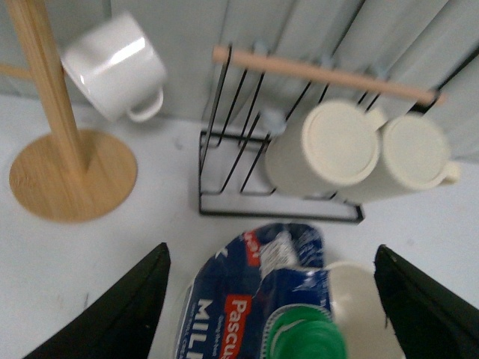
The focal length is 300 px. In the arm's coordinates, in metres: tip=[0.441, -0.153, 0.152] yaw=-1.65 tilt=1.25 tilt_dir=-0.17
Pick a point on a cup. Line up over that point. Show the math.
Cup: pixel (115, 66)
Going straight down, the gripper lands at: (205, 326)
Offset right in the image ≈ -0.096 m
Offset up in the image ≈ 0.174 m
Image right, in the arm's axes = (cos(yaw), sin(yaw)) = (cos(-1.65), sin(-1.65)) = (-0.079, -0.997)
Image up, in the arm's axes = (-sin(yaw), cos(yaw)) = (0.997, -0.079)
Move = offset right × image right + offset up × image up = -0.096 × (-0.079, -0.997) + 0.174 × (0.997, -0.079) = (0.181, 0.082) m
Goal = tip + move = (0.441, -0.153) + (0.181, 0.082) = (0.622, -0.071) m
Distance to move = √(0.181² + 0.082²) = 0.199 m
Already lined up (within 0.02 m)? 0.199 ≥ 0.02, so no
